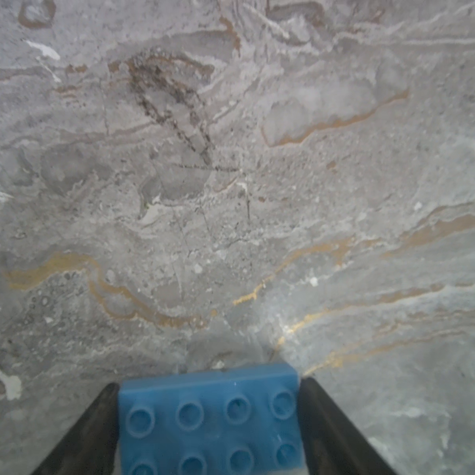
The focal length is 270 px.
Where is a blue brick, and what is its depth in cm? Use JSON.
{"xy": [213, 422], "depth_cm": 9.0}
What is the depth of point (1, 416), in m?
0.095
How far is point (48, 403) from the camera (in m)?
0.097
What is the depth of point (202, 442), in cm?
8.8
